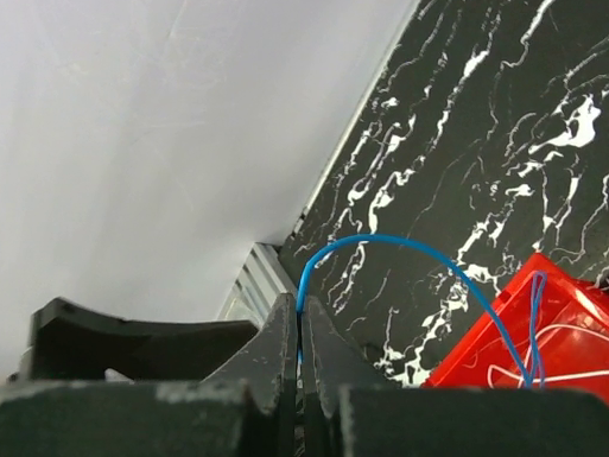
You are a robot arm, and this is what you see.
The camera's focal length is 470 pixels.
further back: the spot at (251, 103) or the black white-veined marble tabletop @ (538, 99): The spot at (251, 103)
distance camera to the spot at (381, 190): 50.8 cm
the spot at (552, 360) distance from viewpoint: 34.2 cm
